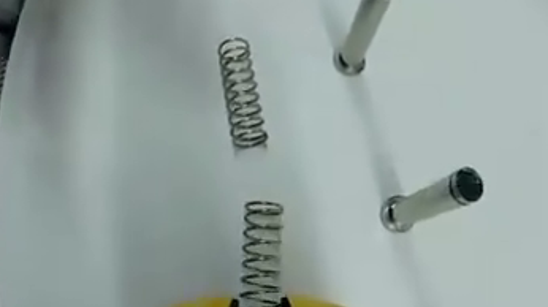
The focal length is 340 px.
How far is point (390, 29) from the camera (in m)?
0.176
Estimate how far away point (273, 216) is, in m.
0.141
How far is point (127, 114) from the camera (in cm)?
15.8
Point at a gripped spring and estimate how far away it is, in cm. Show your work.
Position in the image: (262, 238)
Edges: (241, 265), (281, 268)
Span in the image = sqrt((281 - 241)^2 + (268 - 265)^2) = 40 px
True span ≈ 1.6 cm
Distance = focal length * true span / span in the image = 340 * 1.6 / 40 = 13.6 cm
